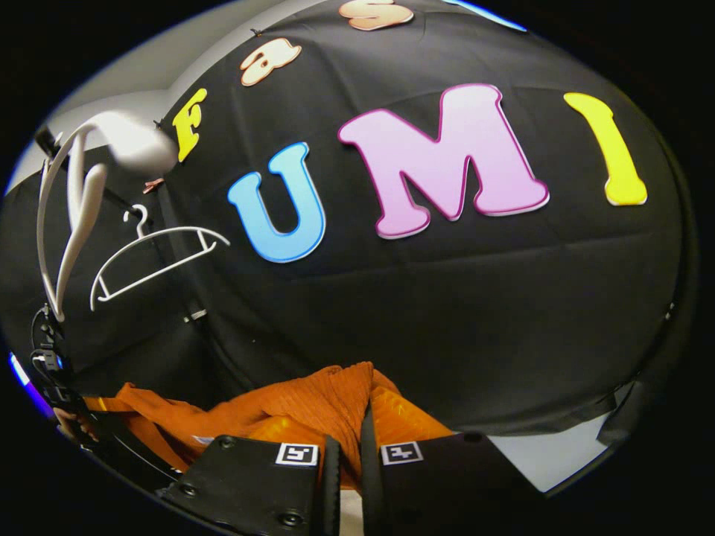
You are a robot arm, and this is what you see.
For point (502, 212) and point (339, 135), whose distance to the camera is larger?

point (339, 135)

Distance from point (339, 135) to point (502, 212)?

33.9 cm

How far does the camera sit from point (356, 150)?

40.2 cm

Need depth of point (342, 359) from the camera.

62.3 cm

